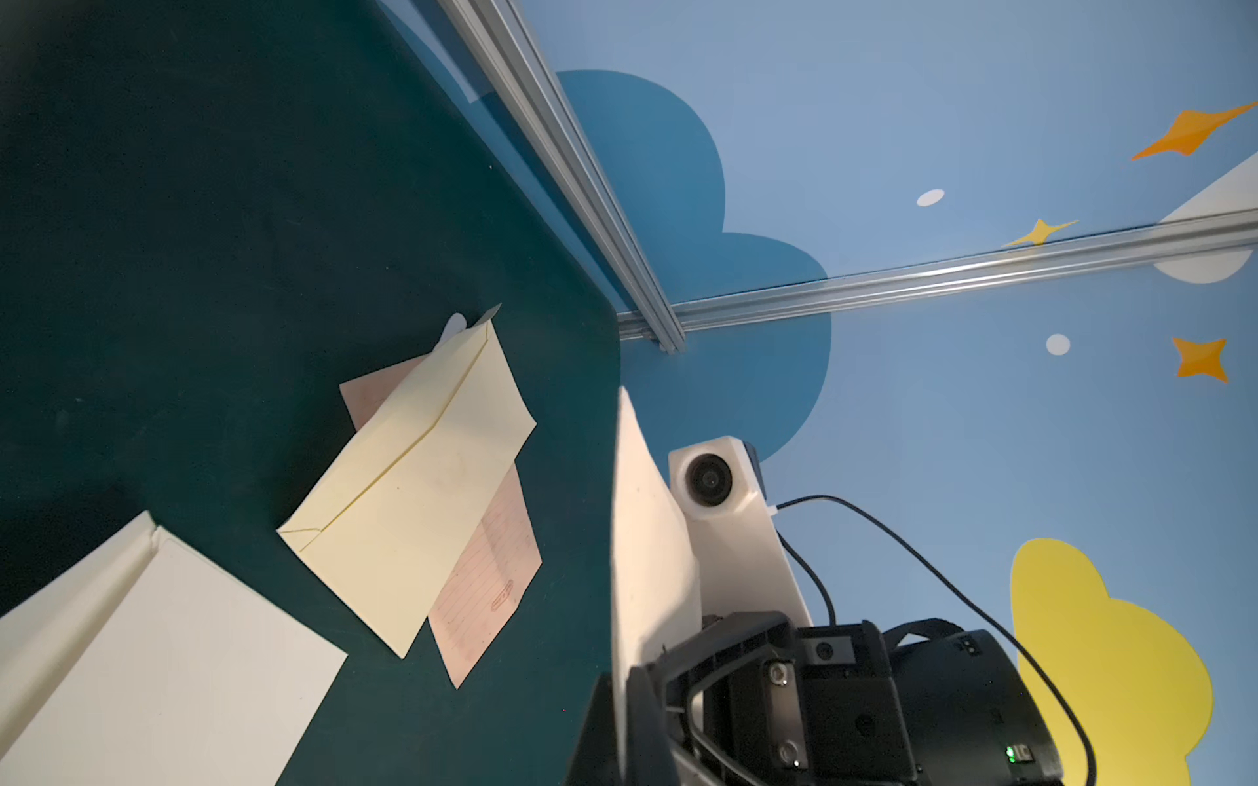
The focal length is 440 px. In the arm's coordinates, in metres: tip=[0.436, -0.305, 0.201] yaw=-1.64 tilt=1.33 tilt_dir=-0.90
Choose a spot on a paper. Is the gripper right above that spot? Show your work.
Paper: pixel (624, 715)
Spot straight below the gripper: (118, 628)
Gap right in the image: about -0.017 m, after correcting for the viewing angle (in raw pixels, the point is right of the landing spot)
Gap up in the image: about -0.001 m
Image right, in the arm's axes = (cos(yaw), sin(yaw)) = (cos(-1.64), sin(-1.64)) = (-0.069, -0.998)
Image up, in the arm's axes = (-sin(yaw), cos(yaw)) = (0.998, -0.069)
Move = gap right * image right + gap up * image up = -0.017 * (-0.069, -0.998) + (-0.001) * (0.998, -0.069) = (0.000, 0.017) m
Goal = tip + move = (0.436, -0.305) + (0.000, 0.017) = (0.436, -0.288) m
Distance to move = sqrt(0.000^2 + 0.017^2) = 0.017 m
Lined up (within 0.02 m)? 0.017 < 0.02, so yes
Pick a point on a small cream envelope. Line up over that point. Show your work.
Small cream envelope: pixel (407, 489)
Spot straight below the gripper: (118, 628)
Gap right in the image: about 0.121 m
Gap up in the image: about 0.056 m
Image right, in the arm's axes = (cos(yaw), sin(yaw)) = (cos(-1.64), sin(-1.64)) = (-0.069, -0.998)
Image up, in the arm's axes = (-sin(yaw), cos(yaw)) = (0.998, -0.069)
Move = gap right * image right + gap up * image up = 0.121 * (-0.069, -0.998) + 0.056 * (0.998, -0.069) = (0.048, -0.125) m
Goal = tip + move = (0.436, -0.305) + (0.048, -0.125) = (0.484, -0.430) m
Distance to move = sqrt(0.048^2 + (-0.125)^2) = 0.134 m
Already lined up (within 0.02 m)? 0.134 >= 0.02, so no
